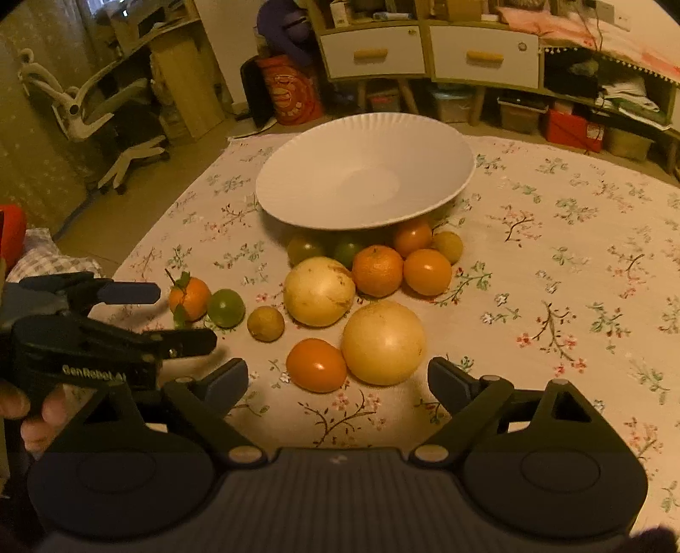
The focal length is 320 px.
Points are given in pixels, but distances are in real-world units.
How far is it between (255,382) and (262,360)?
0.056 ft

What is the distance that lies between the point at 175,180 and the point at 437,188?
1.408 meters

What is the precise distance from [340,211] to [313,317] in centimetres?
11.6

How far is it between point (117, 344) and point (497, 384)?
0.554 ft

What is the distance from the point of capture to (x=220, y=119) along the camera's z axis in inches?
65.34

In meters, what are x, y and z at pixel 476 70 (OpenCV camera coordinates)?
(0.460, -0.722, 0.789)

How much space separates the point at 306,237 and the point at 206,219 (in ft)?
0.528

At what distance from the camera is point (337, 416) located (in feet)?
0.608

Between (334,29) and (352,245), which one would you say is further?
(334,29)

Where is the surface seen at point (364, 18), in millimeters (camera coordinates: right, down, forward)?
(99, -973, 822)

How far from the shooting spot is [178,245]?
0.330 m

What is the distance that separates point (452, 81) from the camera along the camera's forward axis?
86.3cm

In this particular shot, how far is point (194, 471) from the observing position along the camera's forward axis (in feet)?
0.155

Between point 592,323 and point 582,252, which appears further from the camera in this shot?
point 582,252

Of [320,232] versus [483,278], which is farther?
[320,232]

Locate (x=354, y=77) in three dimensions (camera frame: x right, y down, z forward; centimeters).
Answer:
(6.3, -79.0, 99.3)

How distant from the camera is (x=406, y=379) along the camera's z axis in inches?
7.43

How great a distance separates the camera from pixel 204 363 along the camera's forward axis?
0.227 m

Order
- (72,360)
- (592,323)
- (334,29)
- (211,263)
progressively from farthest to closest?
(334,29) > (211,263) > (592,323) > (72,360)

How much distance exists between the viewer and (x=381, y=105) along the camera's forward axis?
3.589 feet

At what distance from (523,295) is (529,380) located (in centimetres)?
6.5

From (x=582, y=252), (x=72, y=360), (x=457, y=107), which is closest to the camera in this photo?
(x=72, y=360)

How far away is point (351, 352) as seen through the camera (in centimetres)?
18.3
